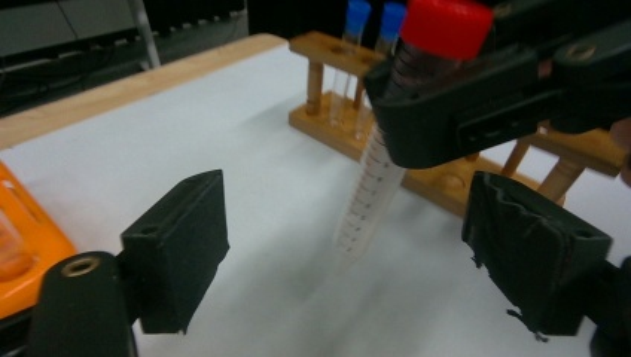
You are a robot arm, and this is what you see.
How much is the distance from point [366, 298] to point [274, 145] (centimeters)?
16.5

I'd like to know the distance between point [131, 143] and the tube at pixel [372, 185]. Give it in centimeters.
26.3

Say whether the tube at pixel [372, 185] is located less than 8.9 cm from the camera that shot this. Answer yes or no.
no

How far away from the viewer does point [366, 298] sit (centimeters)?
19.9

Find the real distance, not the image one, between point [581, 149] and point [192, 45]. Give it in centimeters.
213.8

Between point [17, 118] and point [581, 149], which is further from where the shot was taken?
point [17, 118]

Camera-to-point [606, 104] range (centimeters)?
6.9

Is point [274, 145] located more distant from the camera compared to point [192, 45]? Answer yes or no.
no

